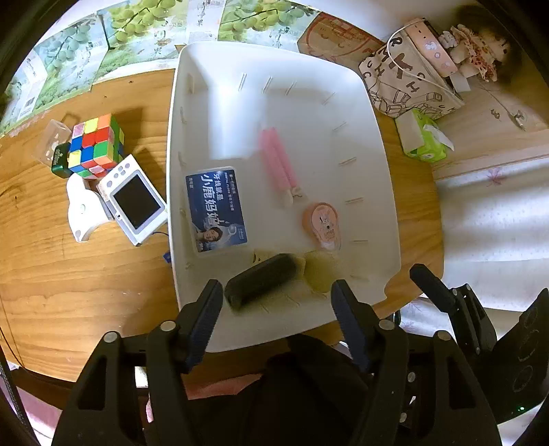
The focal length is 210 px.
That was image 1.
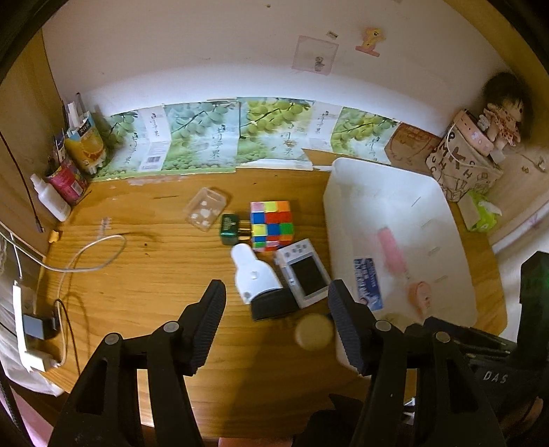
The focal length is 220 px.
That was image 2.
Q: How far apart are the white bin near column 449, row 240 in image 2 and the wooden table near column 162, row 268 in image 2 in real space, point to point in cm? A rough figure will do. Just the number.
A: 50
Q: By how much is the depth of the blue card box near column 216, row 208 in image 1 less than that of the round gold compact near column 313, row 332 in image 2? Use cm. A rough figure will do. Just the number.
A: 5
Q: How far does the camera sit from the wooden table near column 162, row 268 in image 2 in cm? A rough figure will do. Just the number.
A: 29
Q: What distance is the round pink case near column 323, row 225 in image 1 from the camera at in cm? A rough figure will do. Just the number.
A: 27
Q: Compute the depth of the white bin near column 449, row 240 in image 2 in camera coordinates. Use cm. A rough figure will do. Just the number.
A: 30
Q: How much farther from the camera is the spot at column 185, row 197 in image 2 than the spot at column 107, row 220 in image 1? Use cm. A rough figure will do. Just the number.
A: 18
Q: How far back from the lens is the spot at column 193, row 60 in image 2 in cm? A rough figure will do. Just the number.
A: 28
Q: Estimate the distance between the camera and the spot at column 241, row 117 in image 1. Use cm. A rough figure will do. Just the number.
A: 25
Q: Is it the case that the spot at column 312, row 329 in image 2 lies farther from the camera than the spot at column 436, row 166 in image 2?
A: No
